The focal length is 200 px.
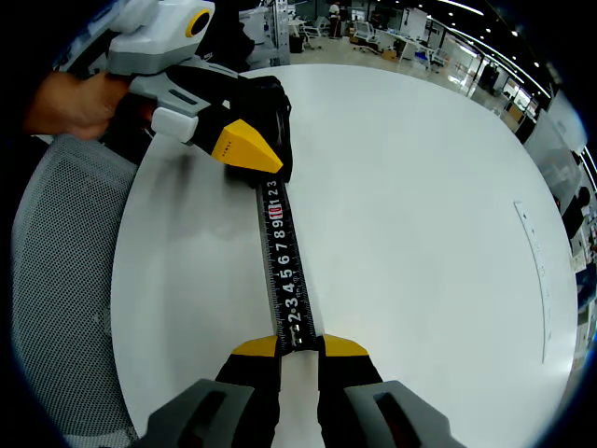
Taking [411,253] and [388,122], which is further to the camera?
[388,122]

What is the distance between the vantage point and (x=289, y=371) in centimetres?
11.2

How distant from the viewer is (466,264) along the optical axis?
135 mm

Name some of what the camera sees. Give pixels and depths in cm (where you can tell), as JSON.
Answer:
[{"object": "grey mesh chair", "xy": [65, 281]}, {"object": "blade", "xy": [282, 262], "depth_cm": 12.3}]

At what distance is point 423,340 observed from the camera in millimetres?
115

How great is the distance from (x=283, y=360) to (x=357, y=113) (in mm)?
277

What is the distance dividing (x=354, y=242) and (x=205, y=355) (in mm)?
143

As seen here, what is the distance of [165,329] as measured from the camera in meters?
0.122

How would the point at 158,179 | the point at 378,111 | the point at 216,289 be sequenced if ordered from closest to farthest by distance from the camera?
the point at 216,289, the point at 158,179, the point at 378,111

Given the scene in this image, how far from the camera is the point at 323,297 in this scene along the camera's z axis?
133 mm

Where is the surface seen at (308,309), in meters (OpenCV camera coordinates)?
(0.004, 0.041, 0.109)

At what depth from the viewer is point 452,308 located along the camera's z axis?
0.400 ft

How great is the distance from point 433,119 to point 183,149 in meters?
0.368

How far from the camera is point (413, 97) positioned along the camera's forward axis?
24.5 cm

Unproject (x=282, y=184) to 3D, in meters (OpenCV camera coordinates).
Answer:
(-0.015, -0.044, 0.158)

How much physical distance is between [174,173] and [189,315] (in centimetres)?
15.6

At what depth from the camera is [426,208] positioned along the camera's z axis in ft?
0.516

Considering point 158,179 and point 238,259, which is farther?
point 158,179
